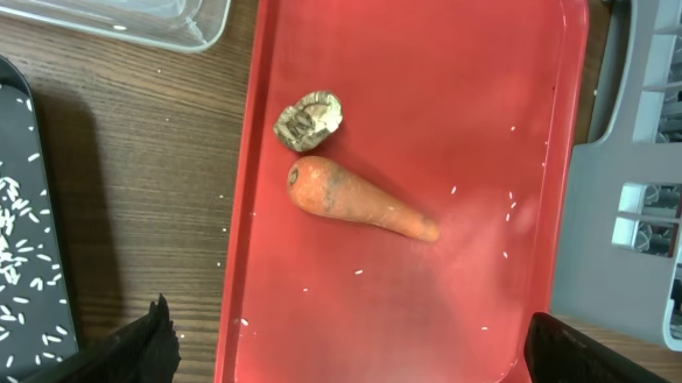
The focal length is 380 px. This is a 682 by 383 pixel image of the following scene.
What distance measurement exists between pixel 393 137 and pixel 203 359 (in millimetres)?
205

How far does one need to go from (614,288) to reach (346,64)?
306mm

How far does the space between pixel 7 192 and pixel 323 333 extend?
210 mm

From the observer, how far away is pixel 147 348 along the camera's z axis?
8.3 centimetres

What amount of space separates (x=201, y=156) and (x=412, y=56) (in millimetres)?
174

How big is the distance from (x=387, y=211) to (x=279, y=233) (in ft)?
0.25

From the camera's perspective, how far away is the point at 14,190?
0.21m

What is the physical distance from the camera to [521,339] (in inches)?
14.01

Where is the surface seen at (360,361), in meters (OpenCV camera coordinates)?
(0.016, 0.134, 0.293)

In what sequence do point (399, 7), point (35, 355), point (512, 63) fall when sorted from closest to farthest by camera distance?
point (35, 355) < point (399, 7) < point (512, 63)

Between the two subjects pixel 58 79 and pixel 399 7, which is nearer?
pixel 58 79

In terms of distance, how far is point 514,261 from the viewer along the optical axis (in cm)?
34.8

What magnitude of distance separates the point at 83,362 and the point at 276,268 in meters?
0.20

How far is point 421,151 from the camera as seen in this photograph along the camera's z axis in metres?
0.30

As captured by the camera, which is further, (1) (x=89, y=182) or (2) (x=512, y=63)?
(2) (x=512, y=63)

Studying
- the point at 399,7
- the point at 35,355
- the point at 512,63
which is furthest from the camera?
the point at 512,63

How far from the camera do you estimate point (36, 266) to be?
21.0 cm

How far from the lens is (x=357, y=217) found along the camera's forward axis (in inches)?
10.03

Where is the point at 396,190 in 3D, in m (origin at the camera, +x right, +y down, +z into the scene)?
(0.044, -0.001, 0.295)

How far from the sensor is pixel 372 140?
28.5 cm

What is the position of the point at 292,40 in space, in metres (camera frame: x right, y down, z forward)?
(-0.033, -0.102, 0.258)

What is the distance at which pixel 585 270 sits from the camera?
354 mm
